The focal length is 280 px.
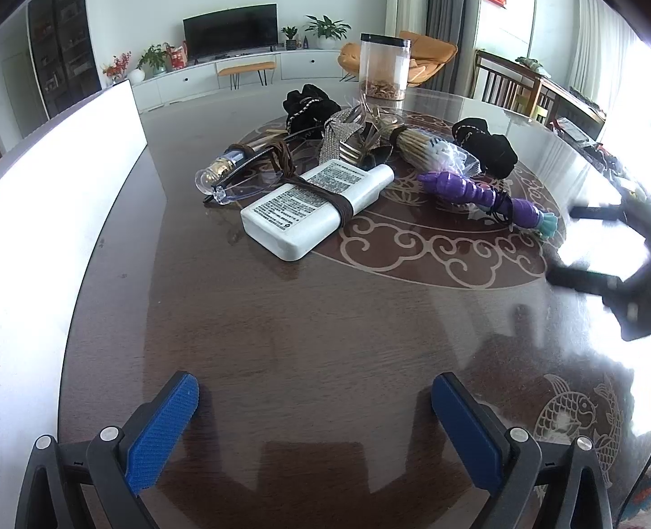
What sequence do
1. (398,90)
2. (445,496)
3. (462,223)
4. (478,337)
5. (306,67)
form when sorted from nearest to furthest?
(445,496)
(478,337)
(462,223)
(398,90)
(306,67)

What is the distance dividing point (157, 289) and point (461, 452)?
0.576 ft

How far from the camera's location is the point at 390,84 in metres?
0.387

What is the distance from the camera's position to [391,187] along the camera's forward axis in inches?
8.60

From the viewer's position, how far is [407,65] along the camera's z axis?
0.362 meters

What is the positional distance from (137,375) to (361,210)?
0.577ft

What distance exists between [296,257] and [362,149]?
0.387 ft

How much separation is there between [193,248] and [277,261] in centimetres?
6.0

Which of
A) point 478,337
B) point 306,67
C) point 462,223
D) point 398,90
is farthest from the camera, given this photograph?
point 306,67

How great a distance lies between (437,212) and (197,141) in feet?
0.908

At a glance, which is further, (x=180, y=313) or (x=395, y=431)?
(x=180, y=313)

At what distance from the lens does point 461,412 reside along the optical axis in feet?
0.262

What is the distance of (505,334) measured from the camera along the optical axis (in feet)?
0.436

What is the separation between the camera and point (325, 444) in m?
0.097

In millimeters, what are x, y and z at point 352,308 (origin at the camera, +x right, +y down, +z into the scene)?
(14, 22, 142)

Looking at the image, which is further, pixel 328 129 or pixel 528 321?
pixel 328 129

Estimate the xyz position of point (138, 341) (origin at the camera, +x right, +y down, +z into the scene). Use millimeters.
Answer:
(-103, 40, 123)

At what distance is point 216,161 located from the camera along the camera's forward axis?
0.200 meters

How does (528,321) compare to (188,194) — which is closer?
(528,321)

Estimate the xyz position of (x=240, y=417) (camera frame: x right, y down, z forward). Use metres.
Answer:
(-0.037, 0.066, 0.103)

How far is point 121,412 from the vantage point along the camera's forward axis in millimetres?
96

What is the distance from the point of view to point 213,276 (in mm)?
154

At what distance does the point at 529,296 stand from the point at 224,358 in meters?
0.192
